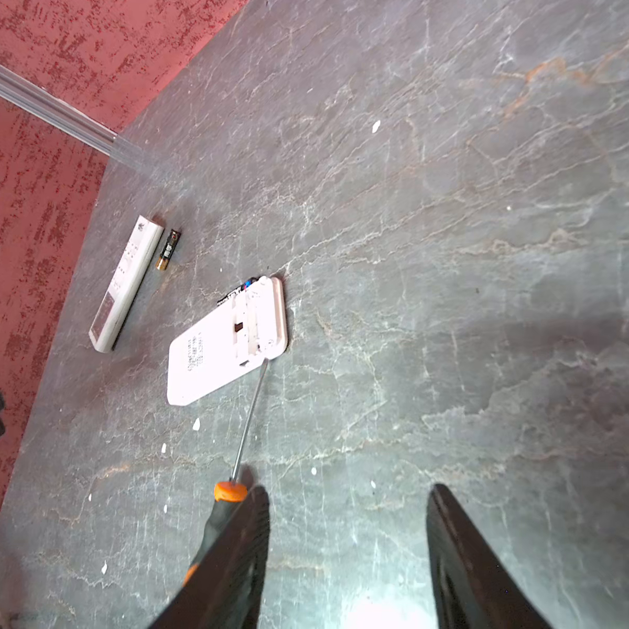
Suppose a robot must pull the long white remote control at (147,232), not push it, so it ends up further off-centre in the image. Which side of the long white remote control should the gripper hold, left or right? Answer: Left
Is the horizontal gap from the long white remote control to the left edge bigger than half the image width? Answer: No
